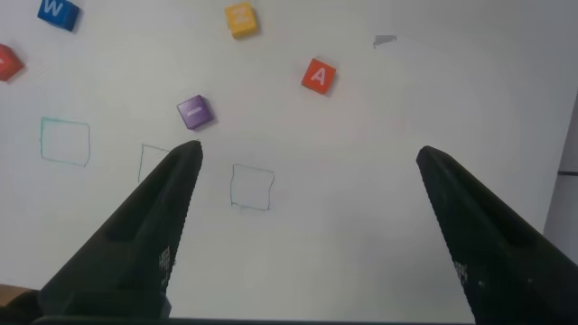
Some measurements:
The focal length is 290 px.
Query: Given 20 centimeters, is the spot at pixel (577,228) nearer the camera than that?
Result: No
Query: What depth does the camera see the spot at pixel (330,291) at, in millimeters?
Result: Its depth is about 359 millimeters.
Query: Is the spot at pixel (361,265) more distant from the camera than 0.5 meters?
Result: No
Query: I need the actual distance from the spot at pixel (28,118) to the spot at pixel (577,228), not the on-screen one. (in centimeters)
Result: Around 66.7 centimeters, point to point.
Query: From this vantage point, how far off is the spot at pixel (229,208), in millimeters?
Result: 353 millimeters from the camera.
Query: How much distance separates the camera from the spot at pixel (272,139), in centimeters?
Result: Looks like 35.0 centimeters.
